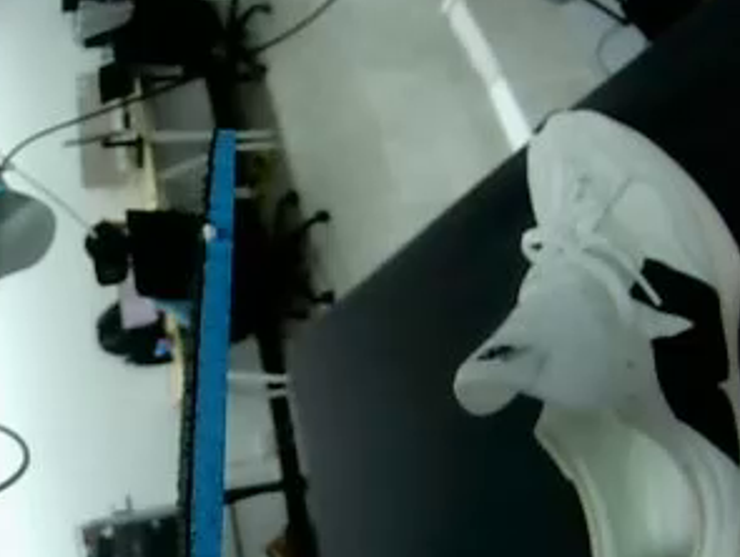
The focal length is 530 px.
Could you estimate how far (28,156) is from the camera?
118.53 inches

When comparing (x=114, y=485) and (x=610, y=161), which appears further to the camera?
(x=114, y=485)

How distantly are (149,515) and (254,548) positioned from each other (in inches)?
30.55

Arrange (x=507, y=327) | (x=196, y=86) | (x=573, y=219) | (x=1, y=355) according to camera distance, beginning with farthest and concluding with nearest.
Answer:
(x=196, y=86) > (x=1, y=355) > (x=573, y=219) > (x=507, y=327)

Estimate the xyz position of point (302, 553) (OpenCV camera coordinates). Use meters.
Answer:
(-0.303, 1.446, 2.534)

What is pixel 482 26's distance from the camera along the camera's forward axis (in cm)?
144.1

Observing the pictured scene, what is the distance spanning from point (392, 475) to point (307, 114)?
226.7 cm

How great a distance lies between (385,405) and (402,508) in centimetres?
12.5

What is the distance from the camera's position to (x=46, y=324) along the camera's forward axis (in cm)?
274.8

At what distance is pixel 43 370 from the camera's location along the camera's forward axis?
2655mm

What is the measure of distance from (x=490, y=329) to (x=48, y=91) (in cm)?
388.8

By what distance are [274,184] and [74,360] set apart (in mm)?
1601

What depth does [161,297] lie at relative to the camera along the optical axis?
6.726ft

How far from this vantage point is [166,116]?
3527 mm

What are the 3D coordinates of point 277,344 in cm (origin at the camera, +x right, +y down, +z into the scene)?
(-56.4, 40.5, 317.7)

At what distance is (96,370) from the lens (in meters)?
2.793

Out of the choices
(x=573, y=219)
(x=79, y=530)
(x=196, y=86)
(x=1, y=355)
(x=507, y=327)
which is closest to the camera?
(x=507, y=327)

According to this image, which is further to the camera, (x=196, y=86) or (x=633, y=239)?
(x=196, y=86)

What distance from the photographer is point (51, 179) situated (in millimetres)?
3029

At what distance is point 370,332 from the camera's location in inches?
25.73

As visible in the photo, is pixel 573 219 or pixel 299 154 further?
pixel 299 154

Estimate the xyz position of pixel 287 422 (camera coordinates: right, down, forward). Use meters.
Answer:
(-0.509, 0.904, 3.216)

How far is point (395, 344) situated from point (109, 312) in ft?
9.124
